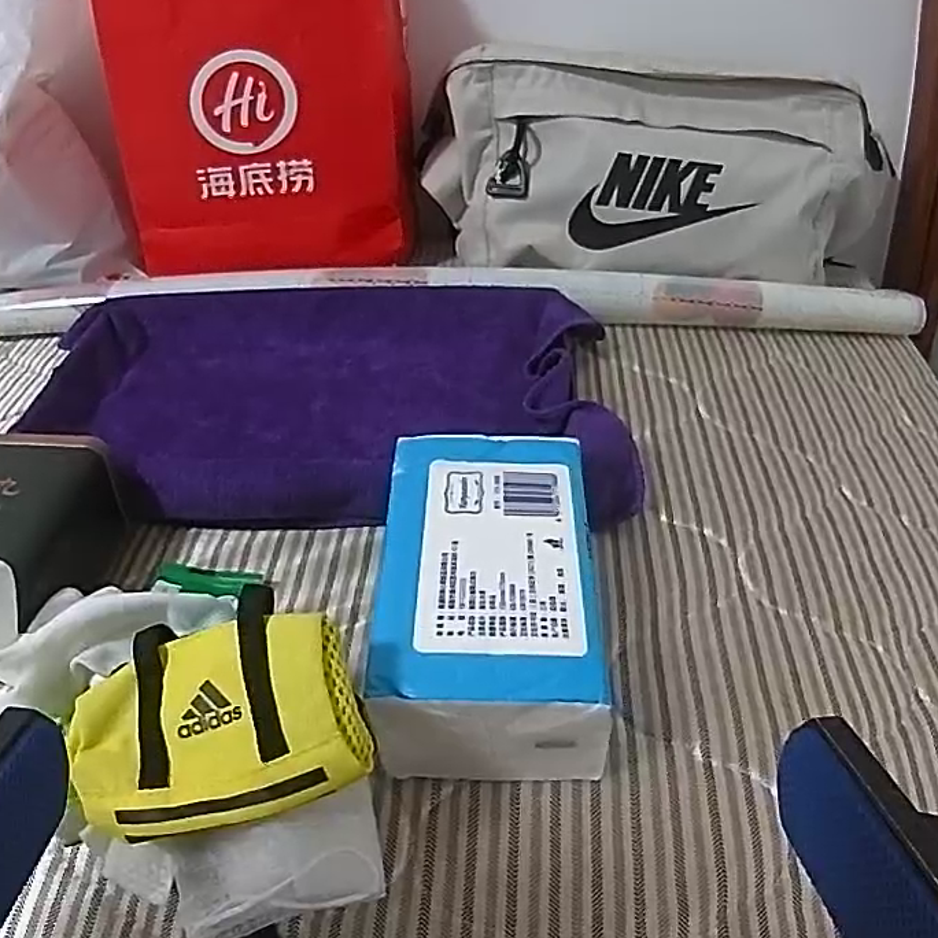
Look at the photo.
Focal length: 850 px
(1) What's the grasp width for the blue box at (487, 679)? Measure in cm.
Solution: approximately 8.8cm
(2) Find the distance between the blue box at (487, 679) and the camera. Measure in cm.
Solution: approximately 29.4cm
